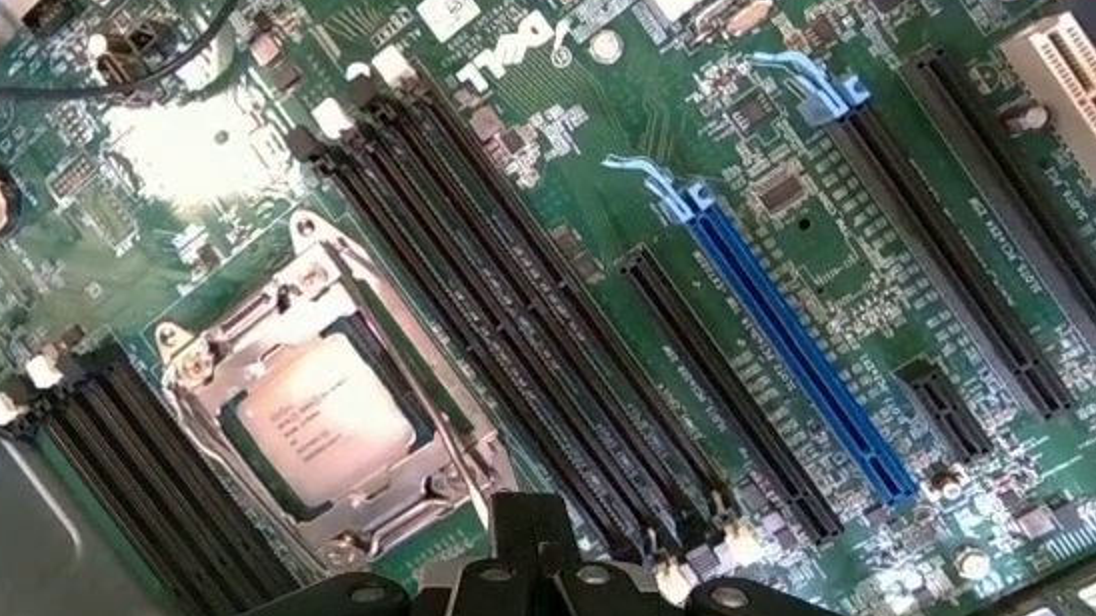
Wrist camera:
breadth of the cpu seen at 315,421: 0.045 metres
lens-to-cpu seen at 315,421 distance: 0.222 metres
